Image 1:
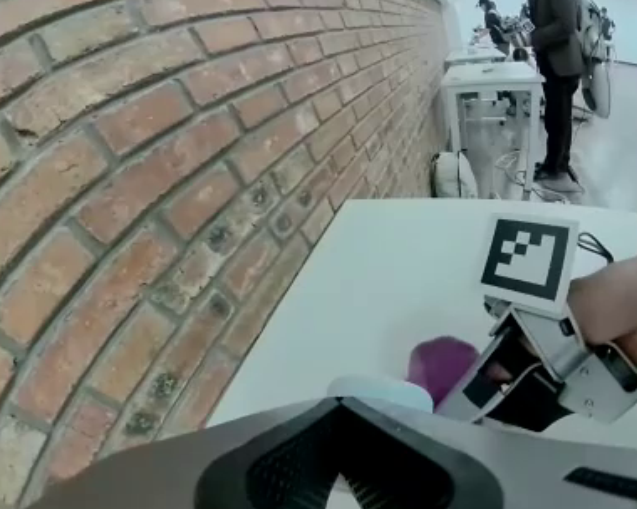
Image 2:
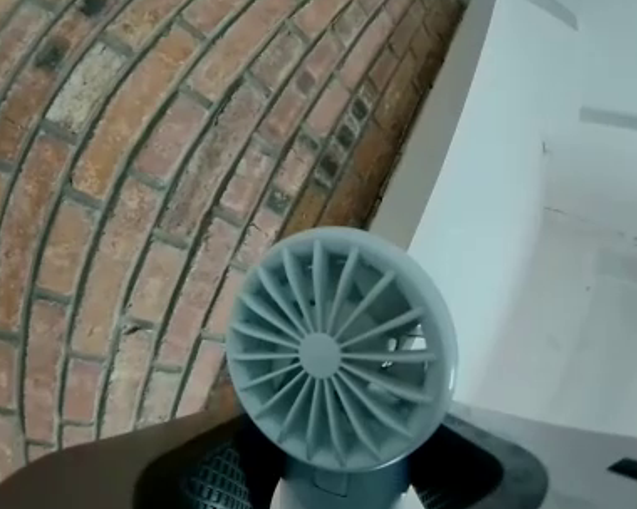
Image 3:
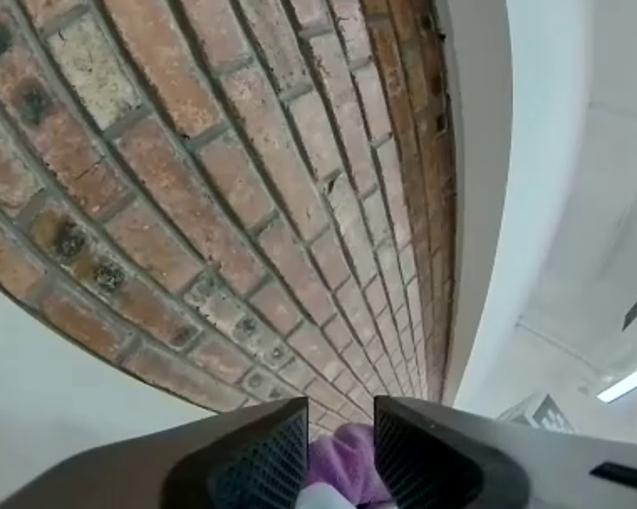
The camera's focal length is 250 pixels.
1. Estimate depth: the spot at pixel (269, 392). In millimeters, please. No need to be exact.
451
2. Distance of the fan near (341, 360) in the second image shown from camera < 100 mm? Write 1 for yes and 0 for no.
1
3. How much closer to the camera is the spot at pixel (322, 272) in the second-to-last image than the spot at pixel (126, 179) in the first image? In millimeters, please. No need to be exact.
168
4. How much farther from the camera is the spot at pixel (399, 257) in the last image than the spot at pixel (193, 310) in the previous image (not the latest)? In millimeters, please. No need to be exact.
201
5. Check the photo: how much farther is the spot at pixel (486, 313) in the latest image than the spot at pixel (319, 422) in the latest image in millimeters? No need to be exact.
141
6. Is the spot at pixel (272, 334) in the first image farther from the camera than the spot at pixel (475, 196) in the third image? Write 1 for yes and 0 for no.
0
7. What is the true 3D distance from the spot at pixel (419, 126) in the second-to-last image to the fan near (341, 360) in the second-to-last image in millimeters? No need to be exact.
568
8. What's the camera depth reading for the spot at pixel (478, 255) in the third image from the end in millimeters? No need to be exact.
360
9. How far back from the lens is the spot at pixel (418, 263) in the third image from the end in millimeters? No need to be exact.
393
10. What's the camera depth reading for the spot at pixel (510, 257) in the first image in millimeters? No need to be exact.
145
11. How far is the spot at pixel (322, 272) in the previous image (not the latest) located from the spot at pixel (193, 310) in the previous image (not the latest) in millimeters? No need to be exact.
351
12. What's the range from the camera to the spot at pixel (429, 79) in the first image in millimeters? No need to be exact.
1483
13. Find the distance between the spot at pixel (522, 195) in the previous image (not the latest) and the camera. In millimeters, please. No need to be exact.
893
